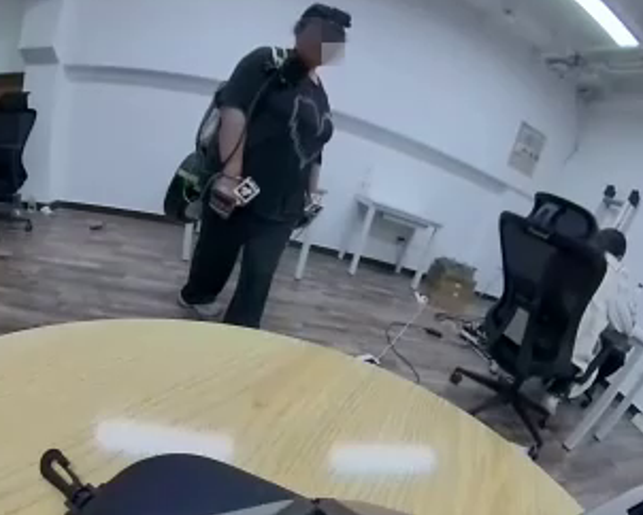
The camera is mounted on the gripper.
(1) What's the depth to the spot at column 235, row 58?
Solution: 3.05 m
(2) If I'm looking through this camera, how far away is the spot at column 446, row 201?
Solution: 3.96 m
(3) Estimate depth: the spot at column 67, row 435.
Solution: 0.14 m
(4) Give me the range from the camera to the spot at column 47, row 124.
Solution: 2.78 m
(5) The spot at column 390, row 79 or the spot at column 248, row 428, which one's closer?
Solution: the spot at column 248, row 428
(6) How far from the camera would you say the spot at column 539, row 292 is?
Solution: 1.25 m
